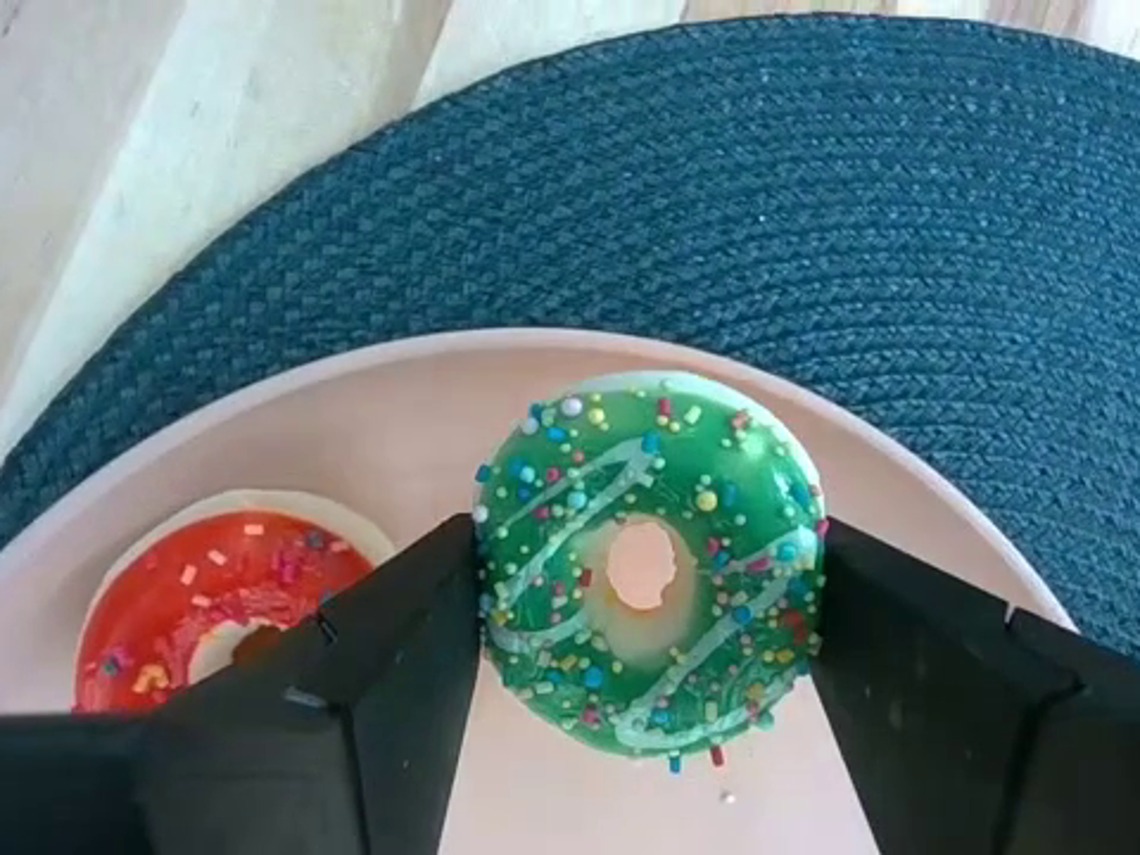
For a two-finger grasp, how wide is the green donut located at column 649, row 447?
Somewhere near 4.1 cm.
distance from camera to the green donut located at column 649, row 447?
About 9.2 cm from the camera.
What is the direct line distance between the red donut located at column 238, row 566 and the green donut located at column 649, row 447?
Roughly 6.0 cm.
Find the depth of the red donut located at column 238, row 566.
I'd say 10.7 cm.
